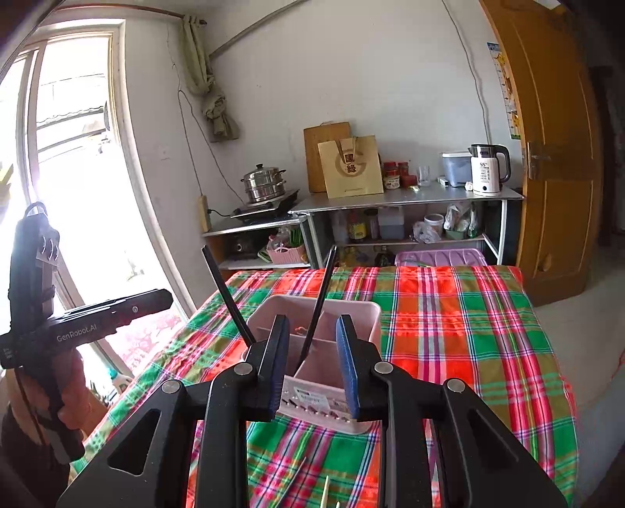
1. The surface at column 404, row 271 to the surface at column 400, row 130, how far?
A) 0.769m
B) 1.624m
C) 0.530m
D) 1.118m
D
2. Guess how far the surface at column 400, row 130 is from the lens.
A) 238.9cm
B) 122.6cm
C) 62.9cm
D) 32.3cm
B
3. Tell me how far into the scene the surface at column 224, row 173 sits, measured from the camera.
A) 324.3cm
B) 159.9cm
B
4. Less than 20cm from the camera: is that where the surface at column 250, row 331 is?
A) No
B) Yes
A
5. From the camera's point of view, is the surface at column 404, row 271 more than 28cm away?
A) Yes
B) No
A
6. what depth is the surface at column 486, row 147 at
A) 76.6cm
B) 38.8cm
A
